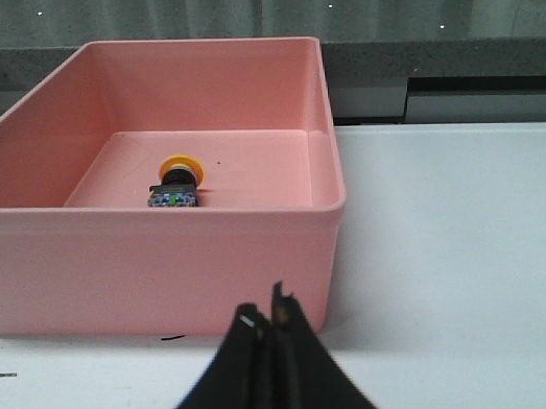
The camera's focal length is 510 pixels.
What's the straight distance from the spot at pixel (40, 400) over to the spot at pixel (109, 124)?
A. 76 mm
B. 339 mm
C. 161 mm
B
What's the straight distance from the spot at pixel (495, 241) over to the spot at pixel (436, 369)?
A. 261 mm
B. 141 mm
B
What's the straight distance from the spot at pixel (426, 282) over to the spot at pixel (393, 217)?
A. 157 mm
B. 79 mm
B
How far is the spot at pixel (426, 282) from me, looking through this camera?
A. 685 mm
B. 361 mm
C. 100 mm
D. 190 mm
B
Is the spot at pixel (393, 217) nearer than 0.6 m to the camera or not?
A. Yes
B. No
A
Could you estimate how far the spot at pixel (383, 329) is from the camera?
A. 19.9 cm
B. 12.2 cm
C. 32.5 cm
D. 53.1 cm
C
